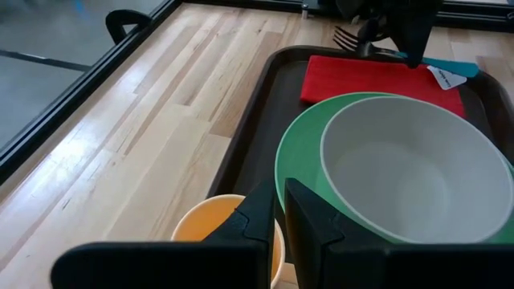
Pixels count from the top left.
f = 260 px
> Sideways, where's the teal handle compared to the fingertips?
Should be 29.7 cm right.
> Determine how far the end effector tips are from the orange cup.
The gap is 13.0 cm.
> Tell me which way, left or right, the TCP should go for the white bowl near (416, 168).
It's right for the white bowl.
> To get the tool pointing straight at the white tag near (448, 79), which way do I go and by how much?
I'd say 27.6 cm right and 1.7 cm up.
> Estimate how much forward motion is left before the fingertips draw even with the teal handle.
The teal handle: 30.3 cm.
> In the gripper's frame of reference, is the teal handle up or down from the jaws' axis, and how much?
Around 3.3 cm up, I think.
> In gripper-forward terms, how far away is the white bowl from the tips?
About 18.4 cm along the axis.
